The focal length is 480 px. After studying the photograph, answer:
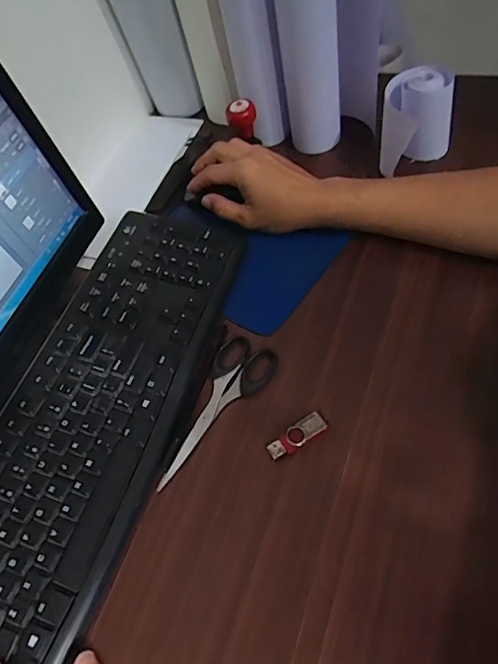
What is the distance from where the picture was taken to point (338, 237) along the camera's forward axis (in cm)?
50.7

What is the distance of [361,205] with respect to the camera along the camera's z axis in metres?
0.483

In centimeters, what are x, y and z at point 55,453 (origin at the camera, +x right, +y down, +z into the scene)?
(-16.4, 10.3, 41.1)

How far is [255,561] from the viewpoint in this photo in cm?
36.5

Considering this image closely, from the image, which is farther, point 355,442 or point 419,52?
point 419,52

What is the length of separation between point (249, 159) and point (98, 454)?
0.325 meters

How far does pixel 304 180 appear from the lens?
50.5 centimetres

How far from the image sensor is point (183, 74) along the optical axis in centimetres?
64.2

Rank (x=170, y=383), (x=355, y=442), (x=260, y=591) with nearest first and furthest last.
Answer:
(x=260, y=591) → (x=355, y=442) → (x=170, y=383)

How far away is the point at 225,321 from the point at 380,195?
0.646 ft

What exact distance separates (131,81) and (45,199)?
13.30 inches

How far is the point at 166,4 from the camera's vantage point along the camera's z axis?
0.570 meters

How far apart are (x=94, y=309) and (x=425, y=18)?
0.606m

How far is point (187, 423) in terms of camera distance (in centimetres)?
42.3

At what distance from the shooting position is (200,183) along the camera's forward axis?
21.27 inches

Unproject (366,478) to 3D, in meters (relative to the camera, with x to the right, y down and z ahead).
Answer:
(0.091, 0.113, 0.374)

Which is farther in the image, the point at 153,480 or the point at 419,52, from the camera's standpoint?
the point at 419,52

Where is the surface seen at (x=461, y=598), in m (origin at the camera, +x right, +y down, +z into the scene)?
(0.145, 0.182, 0.331)

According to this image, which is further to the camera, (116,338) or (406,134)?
(406,134)

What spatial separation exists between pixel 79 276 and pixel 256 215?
0.718ft

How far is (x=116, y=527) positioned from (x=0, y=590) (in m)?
0.091

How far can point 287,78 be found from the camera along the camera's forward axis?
21.33 inches

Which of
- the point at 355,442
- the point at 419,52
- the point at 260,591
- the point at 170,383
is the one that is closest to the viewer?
the point at 260,591
